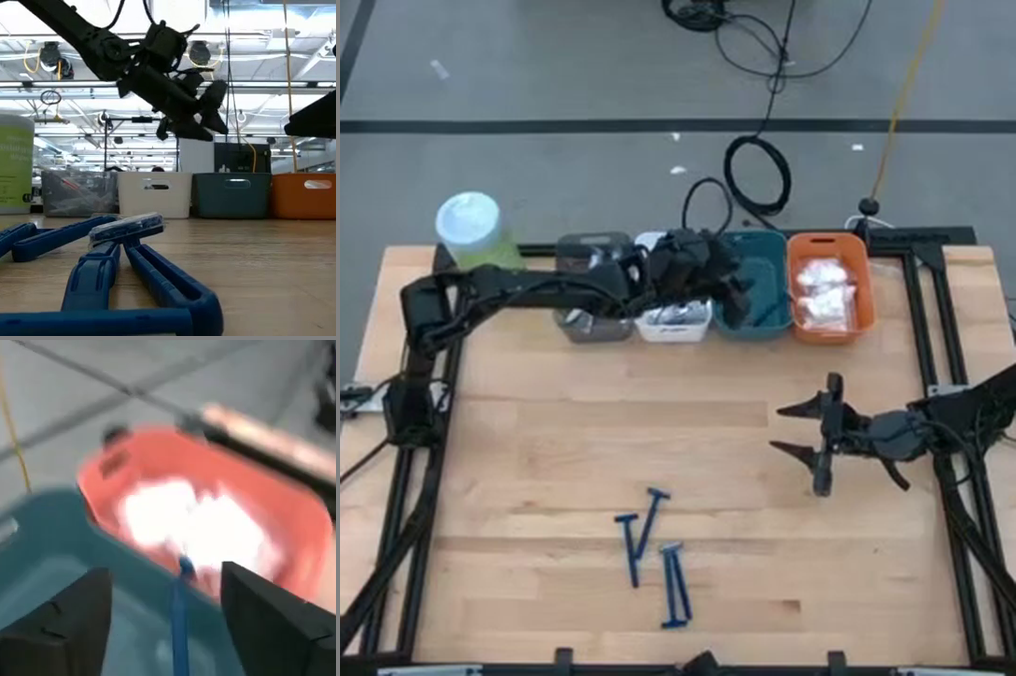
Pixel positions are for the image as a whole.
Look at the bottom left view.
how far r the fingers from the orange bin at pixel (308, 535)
I estimate 216mm.
